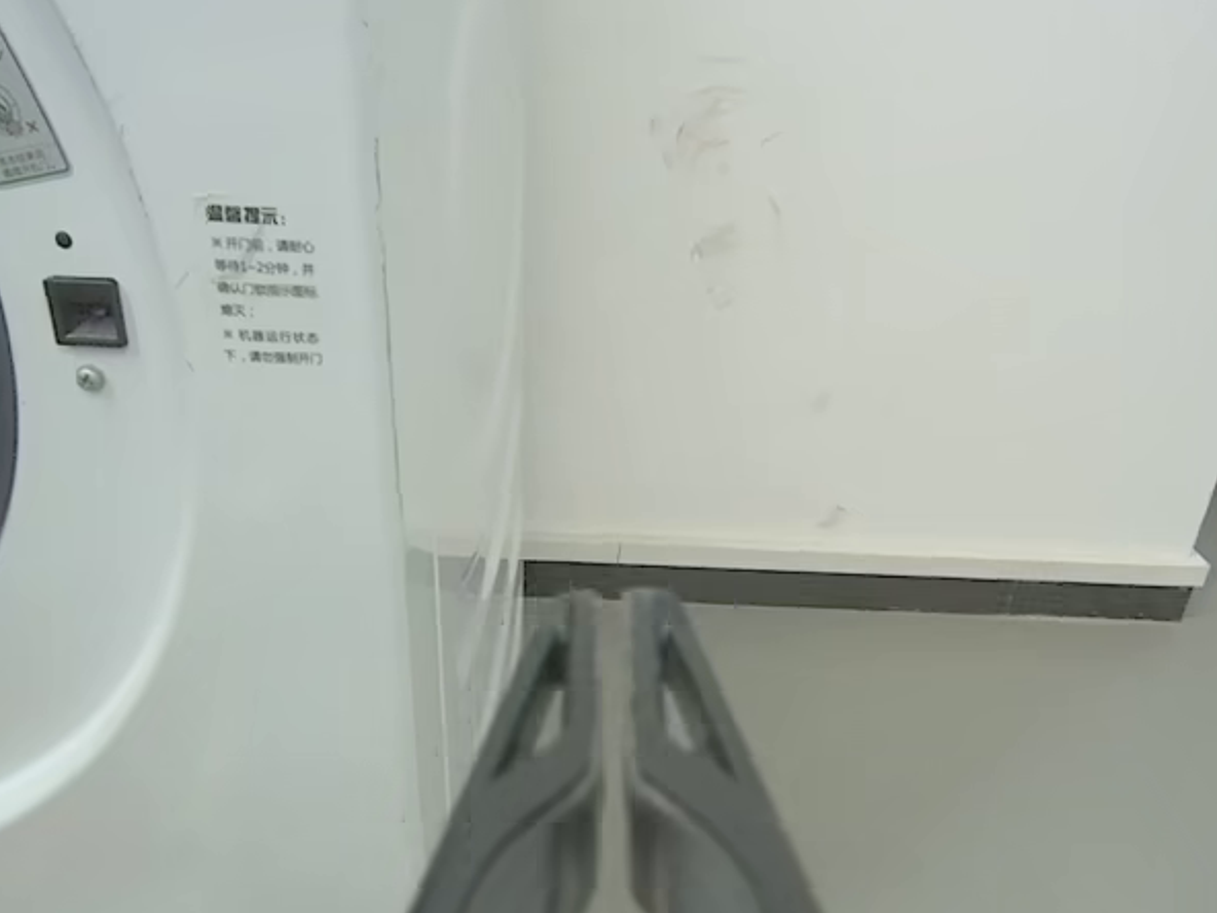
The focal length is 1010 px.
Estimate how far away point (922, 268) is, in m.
0.905
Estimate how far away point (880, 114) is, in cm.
84.4
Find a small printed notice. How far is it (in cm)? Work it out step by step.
Pixel: (268, 284)
Edge pixels: (258, 202), (272, 370)
Size in the image = √((272 - 258)² + (370 - 202)²) = 169 px
Actual size ≈ 4.9 cm
Distance = focal length · actual size / size in the image = 1010 · 4.9 / 169 = 29.3 cm
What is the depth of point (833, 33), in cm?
81.7
